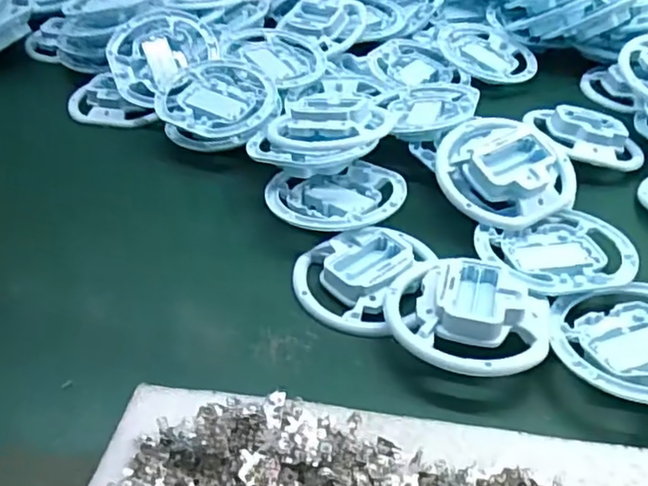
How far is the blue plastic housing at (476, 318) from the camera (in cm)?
38.6
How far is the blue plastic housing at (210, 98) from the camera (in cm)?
56.8
